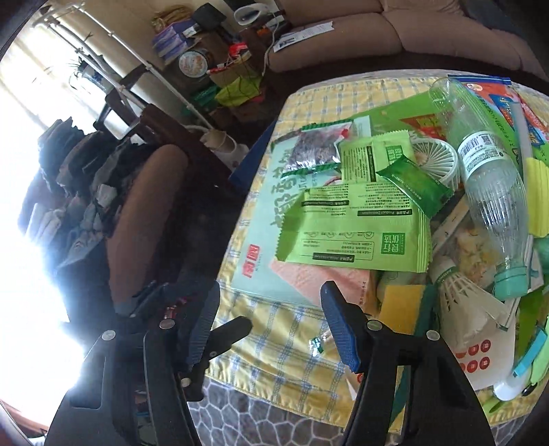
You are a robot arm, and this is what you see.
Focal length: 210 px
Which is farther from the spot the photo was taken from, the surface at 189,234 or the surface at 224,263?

surface at 189,234

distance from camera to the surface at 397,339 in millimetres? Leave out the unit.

62

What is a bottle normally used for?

A bottle is normally used for holding liquids.

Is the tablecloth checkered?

Yes, the tablecloth has a yellow and white checkered pattern.

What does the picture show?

A cluttered table with a bottle, green packaging and other assorted items on it, seen past dark gripper fingers, with brown seating nearby.

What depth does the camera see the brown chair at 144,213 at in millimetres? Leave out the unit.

595

